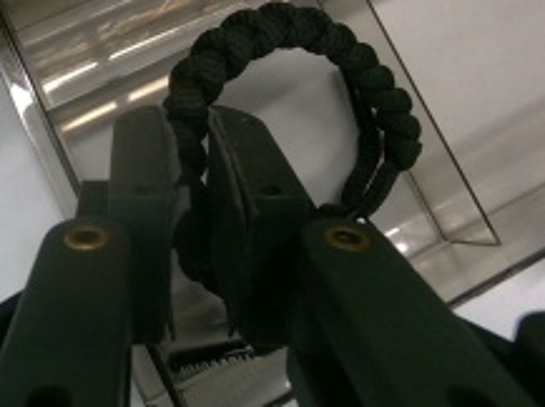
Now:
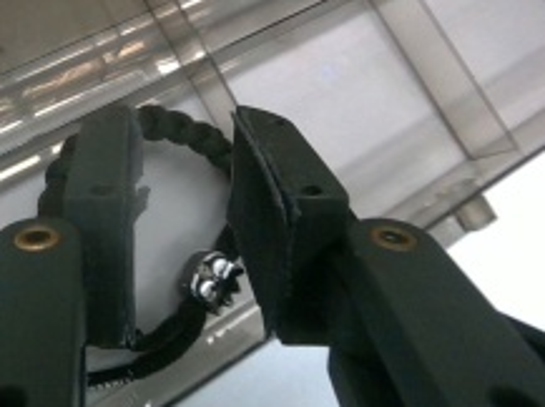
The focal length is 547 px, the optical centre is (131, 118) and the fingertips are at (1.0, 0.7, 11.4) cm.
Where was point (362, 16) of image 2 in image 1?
out of view
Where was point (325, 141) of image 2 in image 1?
[484, 84]
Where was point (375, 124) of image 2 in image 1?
out of view
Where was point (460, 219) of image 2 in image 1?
out of view
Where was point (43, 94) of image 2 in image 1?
[135, 27]
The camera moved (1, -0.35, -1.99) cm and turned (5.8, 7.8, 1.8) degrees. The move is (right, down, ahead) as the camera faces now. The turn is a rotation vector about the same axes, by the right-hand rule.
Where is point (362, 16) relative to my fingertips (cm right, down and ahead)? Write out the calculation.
Match in image 1: out of view, so can't triangulate
Depth by eye ~ 18.4 cm
Right of the camera = (x - centre x) * depth / focal length = (362 - 131) * 18.4 / 547 = 7.8 cm
Down from the camera = (y - centre y) * depth / focal length = (16 - 118) * 18.4 / 547 = -3.4 cm
Offset = (right, down, depth) - fingertips = (7.8, -3.4, 18.4) - (1.0, 0.7, 11.4) = (6.8, -4.1, 7.0) cm
Would the fingertips close on that exact spot? no
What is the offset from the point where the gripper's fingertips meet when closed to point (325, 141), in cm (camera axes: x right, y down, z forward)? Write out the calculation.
Match in image 1: (484, 84)
Lens distortion: small
With the camera's turn undone = (484, 84) rotated by (-5.8, -7.8, -1.8) degrees = (386, 131)
Parallax in x = 386 - 325 = 61 px
Pixels from centre = 386 - 131 = 255 px
Depth = (focal length * move right - pixels from centre * move ahead) / parallax = (547 * 1 - 255 * (-1.99)) / 61 = (547 - (-507.45)) / 61 = 1054.45 / 61 = 17.3 cm
Right of the camera = (x - centre x) * depth / focal length = (325 - 131) * 17.3 / 547 = 6.1 cm
Down from the camera = (y - centre y) * depth / focal length = (141 - 118) * 17.3 / 547 = 0.7 cm
Offset = (right, down, depth) - fingertips = (6.1, 0.7, 17.3) - (1.0, 0.7, 11.4) = (5.1, 0.0, 5.9) cm
Would the fingertips close on that exact spot? no
